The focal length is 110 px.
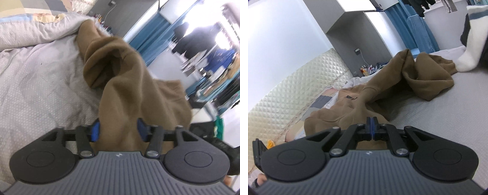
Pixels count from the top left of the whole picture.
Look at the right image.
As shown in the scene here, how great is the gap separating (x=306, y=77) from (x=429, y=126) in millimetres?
1168

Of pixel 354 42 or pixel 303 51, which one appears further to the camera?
pixel 354 42

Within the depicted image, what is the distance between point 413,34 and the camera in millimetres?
1263

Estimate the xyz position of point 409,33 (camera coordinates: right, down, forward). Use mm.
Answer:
(781, -1210, 1898)

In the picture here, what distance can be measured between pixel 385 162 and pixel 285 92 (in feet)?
3.724

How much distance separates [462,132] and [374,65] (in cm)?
165.4

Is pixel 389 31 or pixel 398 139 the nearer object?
pixel 398 139

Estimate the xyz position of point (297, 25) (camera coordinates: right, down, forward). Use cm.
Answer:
(-101.7, -96.8, 107.9)

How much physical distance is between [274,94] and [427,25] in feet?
8.023

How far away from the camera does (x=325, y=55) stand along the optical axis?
125.9 cm

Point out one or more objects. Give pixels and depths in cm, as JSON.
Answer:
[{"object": "quilted headboard", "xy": [293, 90], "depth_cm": 90.9}, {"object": "sheet", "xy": [443, 120], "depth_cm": 25.0}]

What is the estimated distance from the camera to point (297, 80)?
37.62 inches

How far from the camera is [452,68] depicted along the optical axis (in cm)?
34.7

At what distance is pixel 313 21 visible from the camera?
128.4 cm

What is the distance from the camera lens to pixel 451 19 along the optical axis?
4.240 ft

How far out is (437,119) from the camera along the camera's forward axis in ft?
0.865

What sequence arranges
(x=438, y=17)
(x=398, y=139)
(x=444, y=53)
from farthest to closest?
(x=438, y=17)
(x=444, y=53)
(x=398, y=139)

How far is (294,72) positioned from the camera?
0.943 meters
